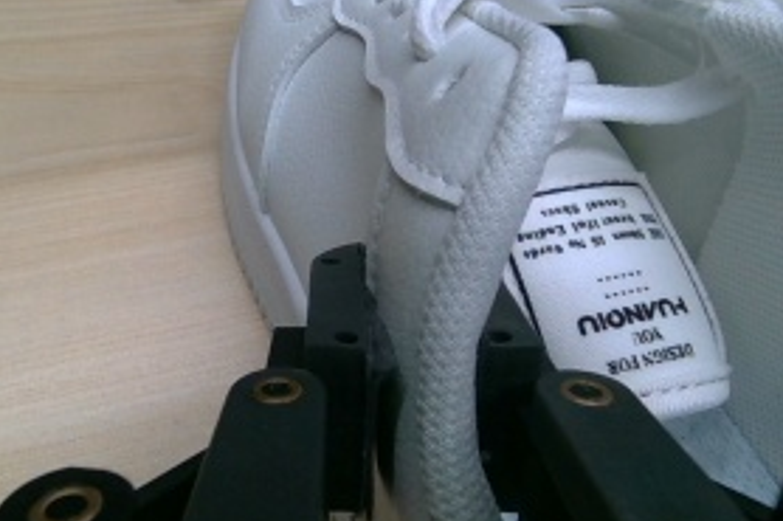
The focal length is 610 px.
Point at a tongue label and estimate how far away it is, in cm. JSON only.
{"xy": [606, 285], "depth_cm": 11.3}
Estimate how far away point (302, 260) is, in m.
0.149
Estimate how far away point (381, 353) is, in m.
0.089
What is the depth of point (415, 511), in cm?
8.1
